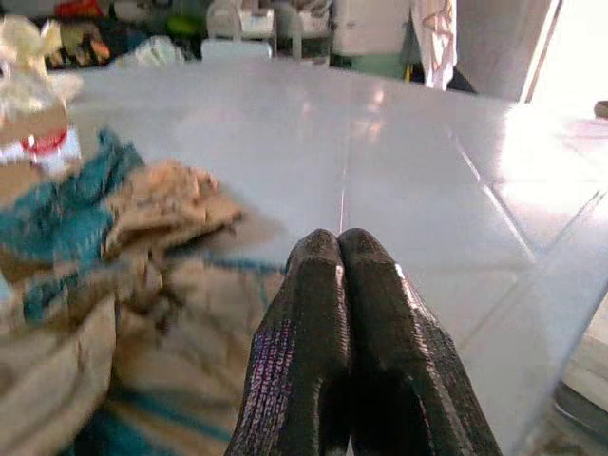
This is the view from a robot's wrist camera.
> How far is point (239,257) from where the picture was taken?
roughly 0.197m
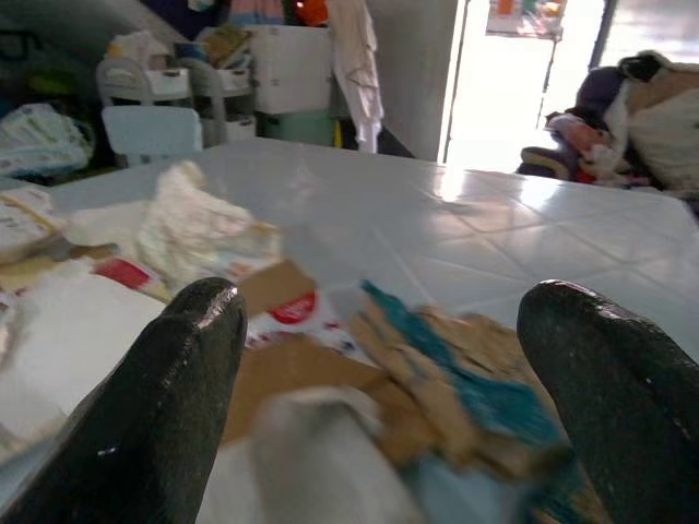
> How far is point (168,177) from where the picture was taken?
roughly 0.366m
